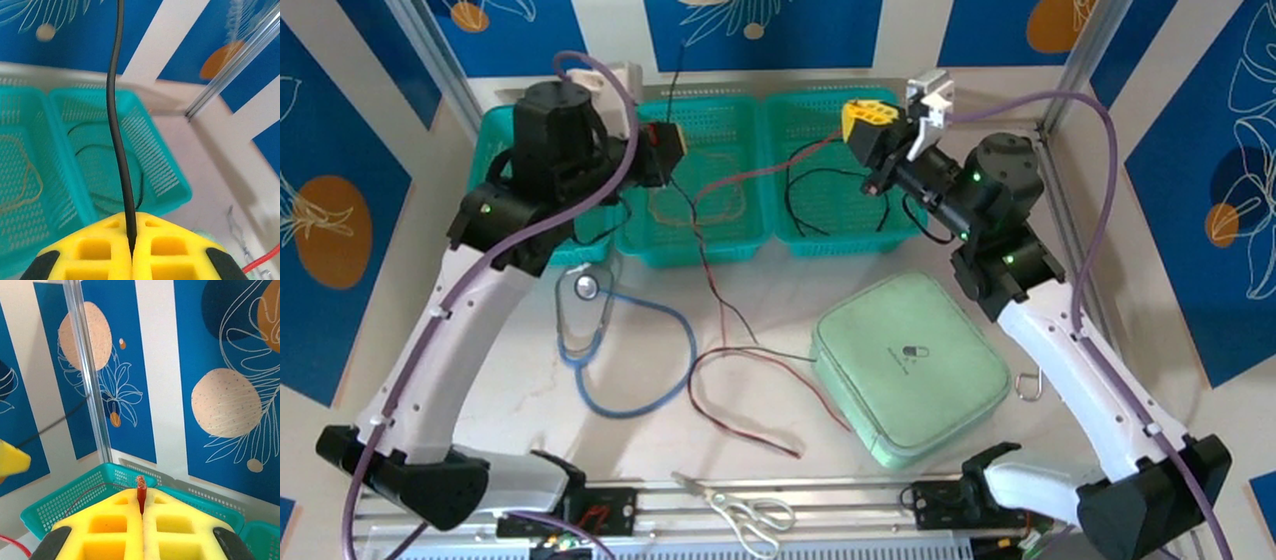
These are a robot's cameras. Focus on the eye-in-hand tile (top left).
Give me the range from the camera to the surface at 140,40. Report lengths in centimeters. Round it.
57 cm
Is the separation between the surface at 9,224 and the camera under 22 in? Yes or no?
Yes
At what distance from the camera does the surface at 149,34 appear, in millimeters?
566 mm
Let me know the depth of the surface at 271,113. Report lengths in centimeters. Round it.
74 cm
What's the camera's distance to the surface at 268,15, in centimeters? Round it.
68 cm
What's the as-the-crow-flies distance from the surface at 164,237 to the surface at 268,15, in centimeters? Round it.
81 cm
